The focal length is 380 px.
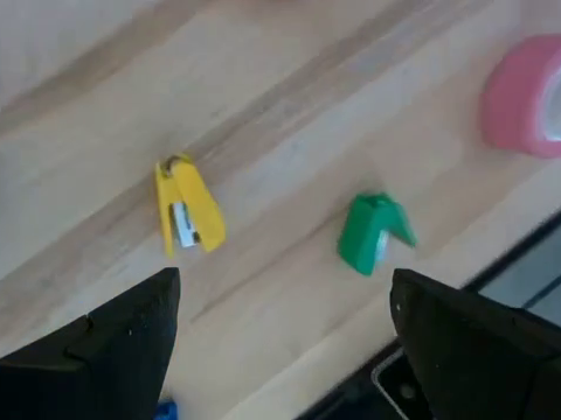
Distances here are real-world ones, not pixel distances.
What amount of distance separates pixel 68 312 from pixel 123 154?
0.071 metres

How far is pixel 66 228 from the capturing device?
0.138 m

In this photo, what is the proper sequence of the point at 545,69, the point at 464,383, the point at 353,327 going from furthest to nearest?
the point at 353,327, the point at 545,69, the point at 464,383

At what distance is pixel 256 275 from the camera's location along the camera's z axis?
18.4cm

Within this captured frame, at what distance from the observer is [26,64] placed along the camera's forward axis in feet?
0.376

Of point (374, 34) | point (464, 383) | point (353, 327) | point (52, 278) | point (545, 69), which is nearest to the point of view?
point (464, 383)

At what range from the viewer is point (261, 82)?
151 millimetres

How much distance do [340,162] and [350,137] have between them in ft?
0.041

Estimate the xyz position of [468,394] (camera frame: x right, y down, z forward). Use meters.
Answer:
(0.037, 0.037, 0.077)

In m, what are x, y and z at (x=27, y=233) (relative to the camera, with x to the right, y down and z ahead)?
(-0.094, 0.009, 0.132)

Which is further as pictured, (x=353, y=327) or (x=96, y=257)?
(x=353, y=327)

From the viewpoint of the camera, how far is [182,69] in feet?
0.448

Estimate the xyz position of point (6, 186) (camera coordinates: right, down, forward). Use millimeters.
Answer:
(-96, -8, 124)

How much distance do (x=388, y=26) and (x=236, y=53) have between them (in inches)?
2.75

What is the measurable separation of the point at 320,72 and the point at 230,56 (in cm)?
4.0

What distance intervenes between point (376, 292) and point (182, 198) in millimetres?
137

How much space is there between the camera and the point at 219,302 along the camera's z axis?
18.0cm

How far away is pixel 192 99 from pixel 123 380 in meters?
0.105

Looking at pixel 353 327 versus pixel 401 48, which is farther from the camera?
pixel 353 327

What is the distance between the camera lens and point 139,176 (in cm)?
14.3

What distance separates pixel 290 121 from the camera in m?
0.163

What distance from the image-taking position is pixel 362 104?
176 millimetres

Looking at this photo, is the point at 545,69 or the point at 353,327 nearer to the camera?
the point at 545,69
